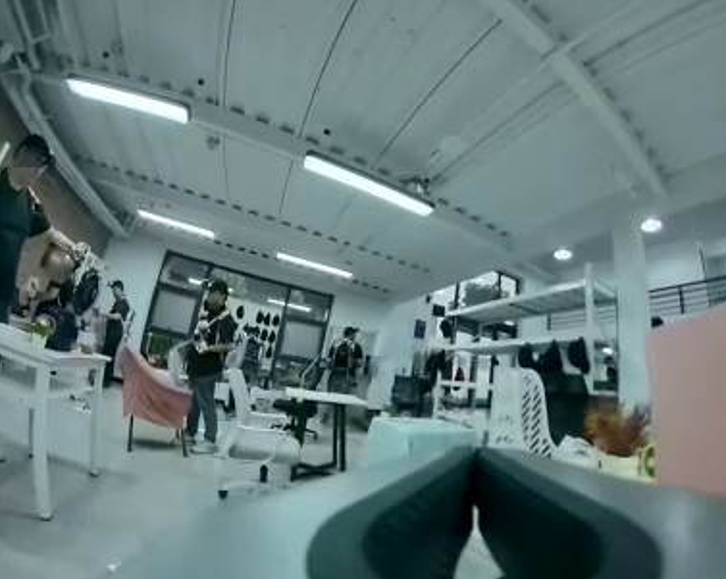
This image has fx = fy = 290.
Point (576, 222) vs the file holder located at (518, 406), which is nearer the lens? the file holder located at (518, 406)
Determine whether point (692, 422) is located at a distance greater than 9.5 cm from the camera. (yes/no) yes
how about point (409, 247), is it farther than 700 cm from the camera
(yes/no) no
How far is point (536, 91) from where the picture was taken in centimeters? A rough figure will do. approximately 149 cm
